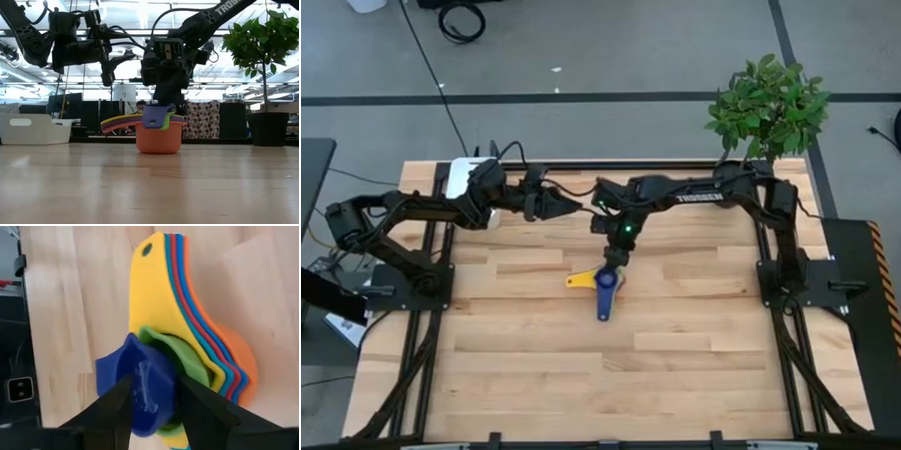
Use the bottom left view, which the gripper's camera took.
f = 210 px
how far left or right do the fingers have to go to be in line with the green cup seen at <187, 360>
1.6 cm to the right
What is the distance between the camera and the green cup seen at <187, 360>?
approximately 10.9 cm
